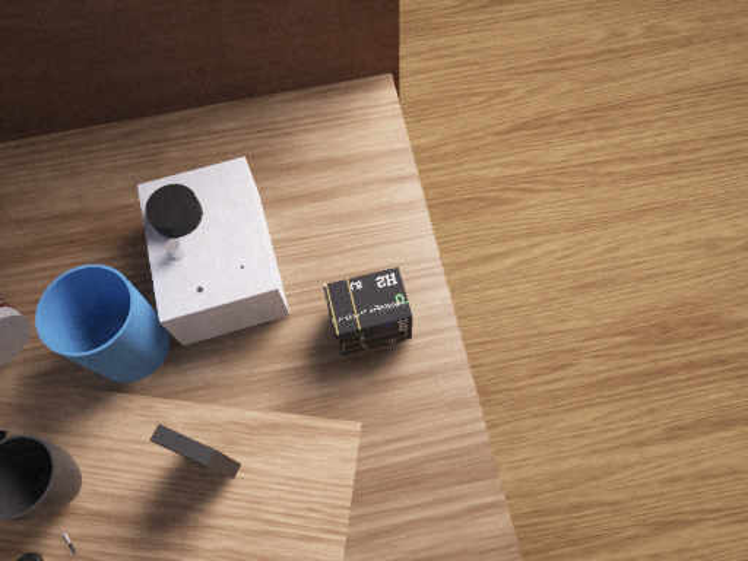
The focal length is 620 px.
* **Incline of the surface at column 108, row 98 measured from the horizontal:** 90 deg
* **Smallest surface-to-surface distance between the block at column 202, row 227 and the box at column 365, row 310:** 40 mm
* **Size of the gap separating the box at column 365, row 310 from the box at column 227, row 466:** 135 mm
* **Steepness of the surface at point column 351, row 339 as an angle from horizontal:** 89 deg
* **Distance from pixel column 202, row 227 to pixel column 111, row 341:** 139 mm
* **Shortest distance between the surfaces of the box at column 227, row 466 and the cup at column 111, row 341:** 79 mm
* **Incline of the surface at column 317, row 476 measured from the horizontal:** 0 deg
